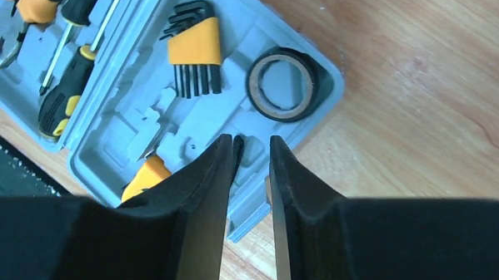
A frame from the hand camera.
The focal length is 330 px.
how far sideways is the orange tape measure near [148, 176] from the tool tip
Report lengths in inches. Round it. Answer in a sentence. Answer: The TCP must translate sideways to align with the orange tape measure near [148, 176], by 3 inches left.
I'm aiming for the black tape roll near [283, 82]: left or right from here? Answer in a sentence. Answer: Aligning the TCP with the black tape roll near [283, 82] requires a shift to the right.
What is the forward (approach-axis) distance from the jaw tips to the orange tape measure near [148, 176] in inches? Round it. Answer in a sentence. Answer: Moving straight along its axis, the tool tip reaches the level of the orange tape measure near [148, 176] after 1 inch.
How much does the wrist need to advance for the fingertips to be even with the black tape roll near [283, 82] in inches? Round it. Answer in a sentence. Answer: Projected onto the approach axis, the distance from the fingertips to the black tape roll near [283, 82] comes to 2 inches.
